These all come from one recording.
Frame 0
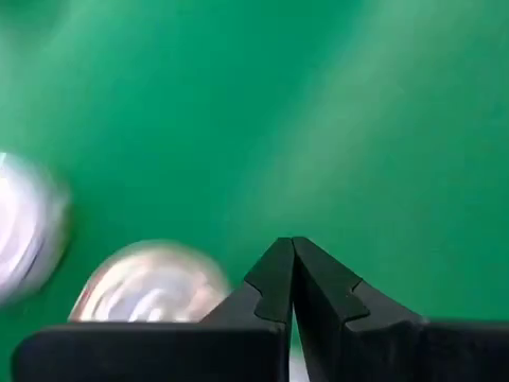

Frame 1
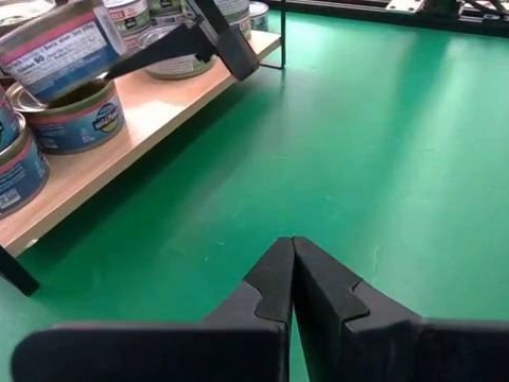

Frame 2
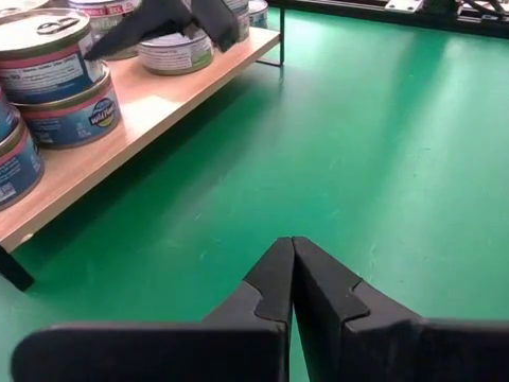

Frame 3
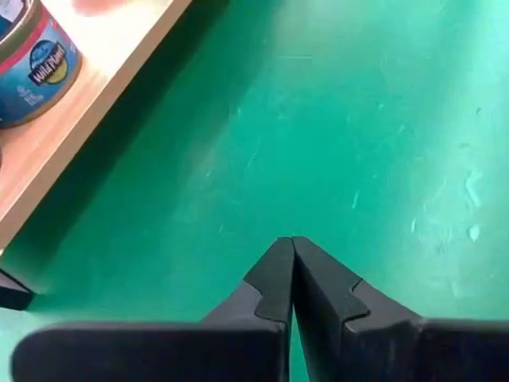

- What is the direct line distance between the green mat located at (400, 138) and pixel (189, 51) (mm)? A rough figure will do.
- 185mm
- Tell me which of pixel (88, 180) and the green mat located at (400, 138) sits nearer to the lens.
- the green mat located at (400, 138)
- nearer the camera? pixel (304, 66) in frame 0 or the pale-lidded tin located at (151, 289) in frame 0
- the pale-lidded tin located at (151, 289) in frame 0
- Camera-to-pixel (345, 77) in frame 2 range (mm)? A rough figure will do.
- 444mm
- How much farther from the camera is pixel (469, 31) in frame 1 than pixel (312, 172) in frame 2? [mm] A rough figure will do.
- 213mm
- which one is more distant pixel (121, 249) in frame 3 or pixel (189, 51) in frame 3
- pixel (189, 51) in frame 3
